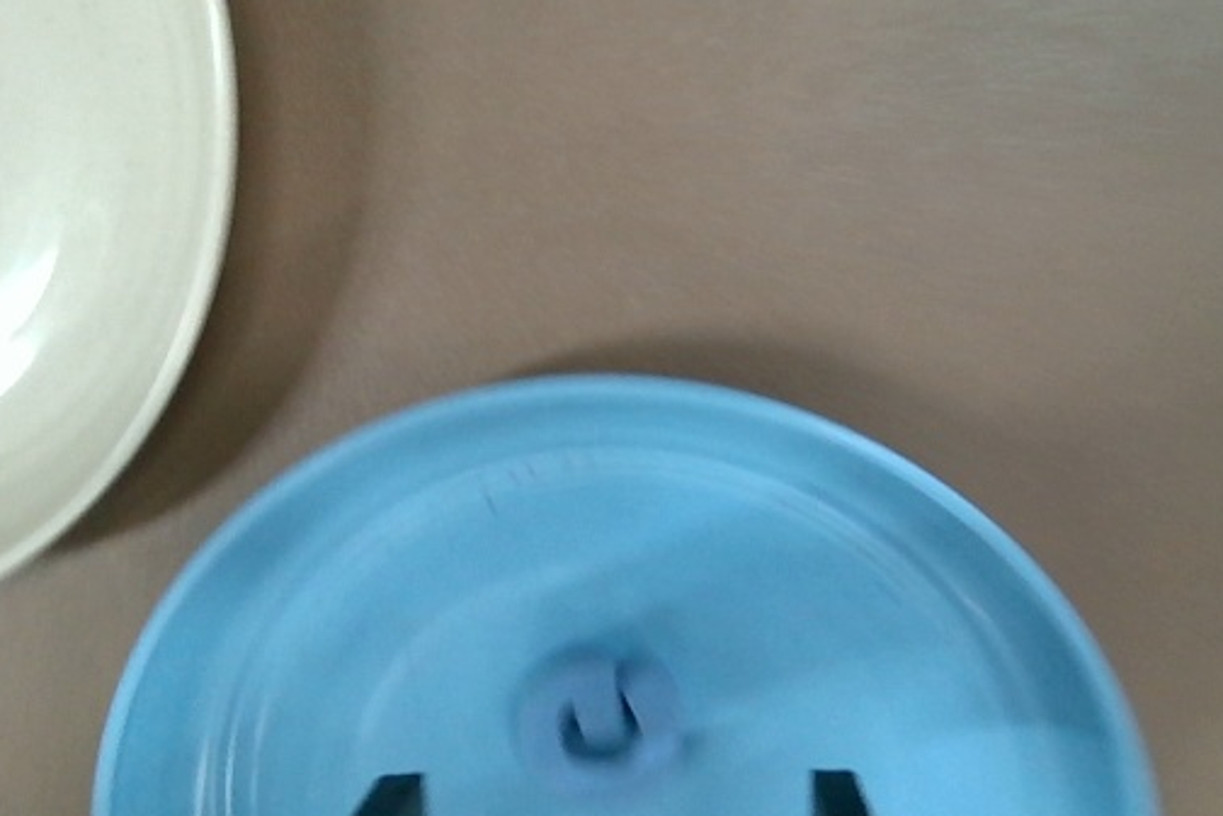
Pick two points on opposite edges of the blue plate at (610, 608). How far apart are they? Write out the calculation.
Real size: about 18.7 cm
Edge pixels: (112, 711), (1127, 711)
Size in the image = 1127 - 112 = 1015 px
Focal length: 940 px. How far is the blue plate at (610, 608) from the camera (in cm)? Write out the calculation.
Distance from the camera = focal length * real size / size in the image = 940 * 18.7 / 1015 = 17.3 cm
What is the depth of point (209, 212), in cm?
16.4
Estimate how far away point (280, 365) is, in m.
0.187
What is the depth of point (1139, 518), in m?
0.188
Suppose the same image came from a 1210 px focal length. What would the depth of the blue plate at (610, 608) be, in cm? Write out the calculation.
Distance from the camera = focal length * real size / size in the image = 1210 * 18.7 / 1015 = 22.3 cm
